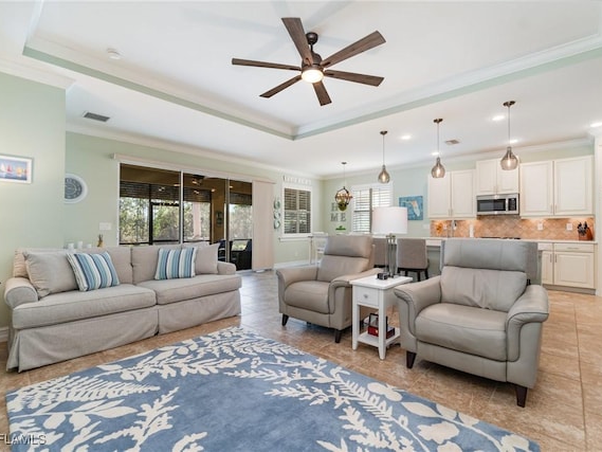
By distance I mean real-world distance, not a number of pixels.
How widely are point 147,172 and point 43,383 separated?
4.25 metres

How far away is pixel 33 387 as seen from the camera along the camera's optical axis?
7.07 ft

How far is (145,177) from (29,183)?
8.32 feet

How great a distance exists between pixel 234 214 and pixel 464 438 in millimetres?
6238

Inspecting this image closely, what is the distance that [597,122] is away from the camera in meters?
4.27

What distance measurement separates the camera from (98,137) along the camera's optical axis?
5.07 metres

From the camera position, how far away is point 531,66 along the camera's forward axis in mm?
2971

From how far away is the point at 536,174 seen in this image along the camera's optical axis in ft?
17.5

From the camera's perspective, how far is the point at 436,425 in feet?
5.46

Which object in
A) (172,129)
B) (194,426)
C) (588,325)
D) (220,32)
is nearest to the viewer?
(194,426)

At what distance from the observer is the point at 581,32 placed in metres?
2.57

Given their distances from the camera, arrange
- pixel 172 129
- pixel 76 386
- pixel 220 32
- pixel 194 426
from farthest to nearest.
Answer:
pixel 172 129 → pixel 220 32 → pixel 76 386 → pixel 194 426

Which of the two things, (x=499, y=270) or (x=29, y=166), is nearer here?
(x=499, y=270)

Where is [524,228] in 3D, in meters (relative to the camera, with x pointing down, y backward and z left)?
(0.04, -5.67, -4.40)

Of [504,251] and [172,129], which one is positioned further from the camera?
[172,129]

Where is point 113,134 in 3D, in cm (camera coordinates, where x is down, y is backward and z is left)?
(-156, -518, 320)

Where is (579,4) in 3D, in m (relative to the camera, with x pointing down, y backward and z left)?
(-1.76, -2.28, -2.22)

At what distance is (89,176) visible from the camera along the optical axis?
499 centimetres

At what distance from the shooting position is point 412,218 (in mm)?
7203

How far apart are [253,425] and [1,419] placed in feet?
4.94

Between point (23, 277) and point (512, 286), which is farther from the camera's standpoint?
point (23, 277)

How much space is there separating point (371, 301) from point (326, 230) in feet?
22.1

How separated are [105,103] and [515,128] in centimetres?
600
